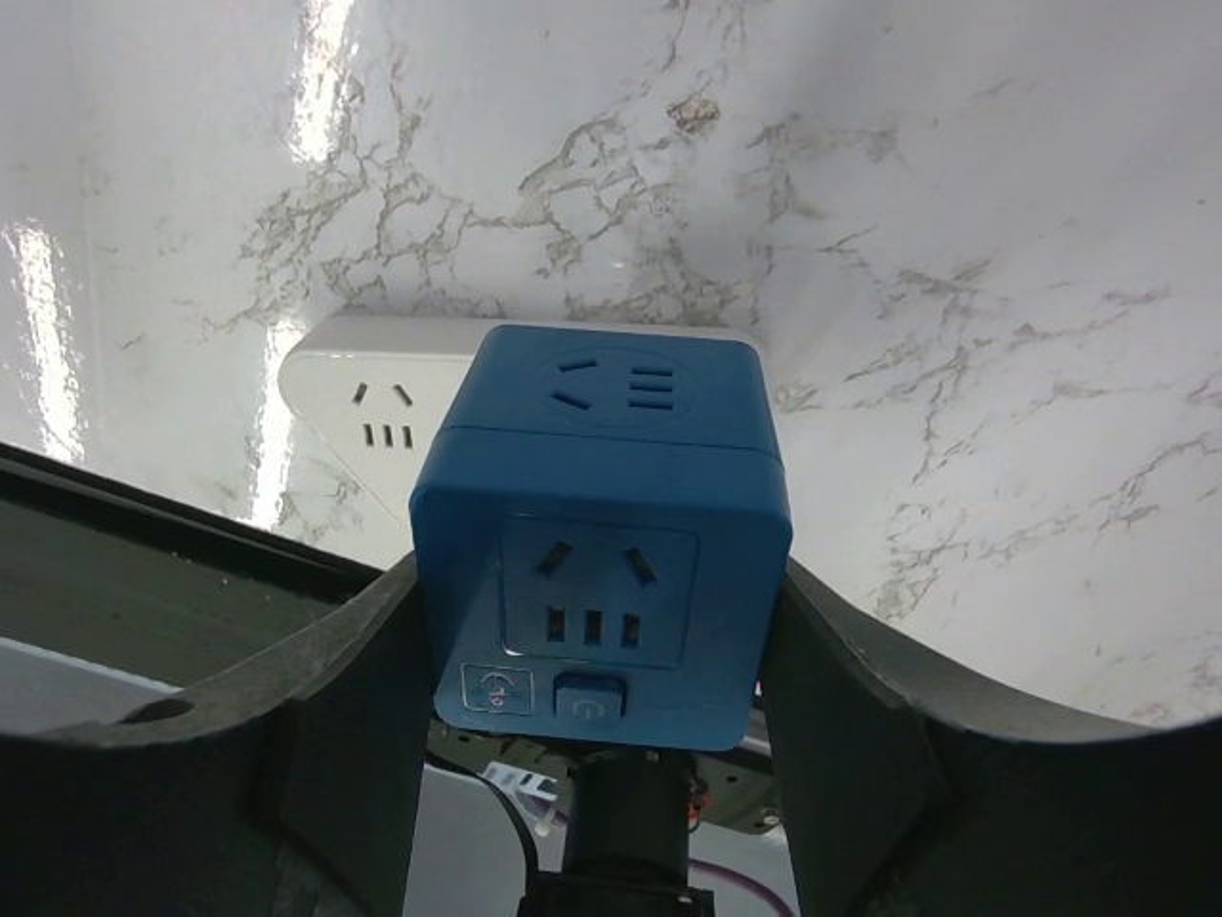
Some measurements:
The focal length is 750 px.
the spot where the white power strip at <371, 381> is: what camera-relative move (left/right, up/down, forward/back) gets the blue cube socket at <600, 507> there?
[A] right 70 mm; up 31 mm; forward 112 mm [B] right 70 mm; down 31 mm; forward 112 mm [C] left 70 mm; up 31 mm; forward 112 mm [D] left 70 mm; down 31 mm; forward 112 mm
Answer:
C
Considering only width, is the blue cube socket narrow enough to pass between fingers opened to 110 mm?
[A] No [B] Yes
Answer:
B
